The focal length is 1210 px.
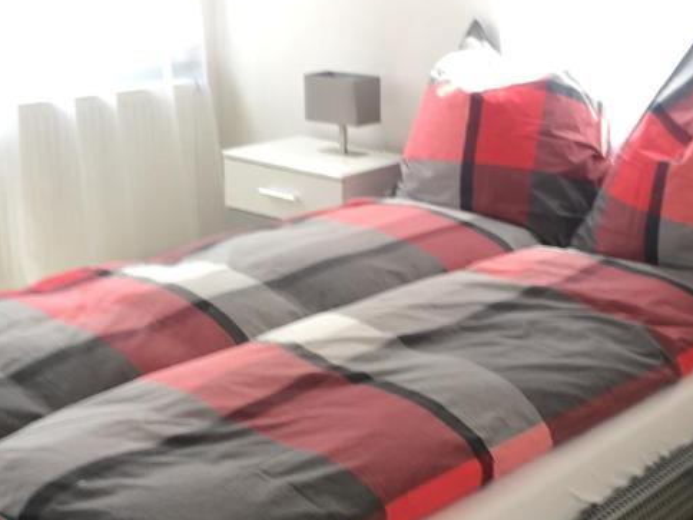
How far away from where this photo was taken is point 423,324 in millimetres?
2338

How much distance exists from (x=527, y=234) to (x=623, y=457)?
1.01 m

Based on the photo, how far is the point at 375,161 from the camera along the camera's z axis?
12.3 ft

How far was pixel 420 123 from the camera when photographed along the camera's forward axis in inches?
133

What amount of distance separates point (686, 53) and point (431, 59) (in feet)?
3.22

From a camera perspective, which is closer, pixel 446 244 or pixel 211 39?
pixel 446 244

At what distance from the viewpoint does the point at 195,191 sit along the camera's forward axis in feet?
14.4

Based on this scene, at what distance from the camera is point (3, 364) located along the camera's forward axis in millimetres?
2218

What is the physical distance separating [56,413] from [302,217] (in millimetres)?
1242

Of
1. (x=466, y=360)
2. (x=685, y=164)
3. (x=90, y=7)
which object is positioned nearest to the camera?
(x=466, y=360)

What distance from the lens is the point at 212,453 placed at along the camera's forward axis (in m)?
1.82

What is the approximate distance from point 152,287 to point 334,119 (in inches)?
52.4

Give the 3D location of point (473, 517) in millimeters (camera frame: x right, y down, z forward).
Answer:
(197, 401, 1863)

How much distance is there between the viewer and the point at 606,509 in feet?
6.92

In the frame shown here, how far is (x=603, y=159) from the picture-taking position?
3.17m

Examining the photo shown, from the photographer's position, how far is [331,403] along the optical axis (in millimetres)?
1989

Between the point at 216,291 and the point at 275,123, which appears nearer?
the point at 216,291

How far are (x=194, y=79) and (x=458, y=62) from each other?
1233mm

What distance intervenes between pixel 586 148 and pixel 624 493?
1229 millimetres

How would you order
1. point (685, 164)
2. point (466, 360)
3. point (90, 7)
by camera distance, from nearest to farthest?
1. point (466, 360)
2. point (685, 164)
3. point (90, 7)

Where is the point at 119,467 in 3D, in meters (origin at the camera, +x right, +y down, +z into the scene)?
(-0.33, 0.30, 1.78)

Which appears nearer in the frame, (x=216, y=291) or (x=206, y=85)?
(x=216, y=291)

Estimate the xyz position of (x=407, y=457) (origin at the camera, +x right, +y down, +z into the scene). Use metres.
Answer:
(0.09, 0.30, 1.84)
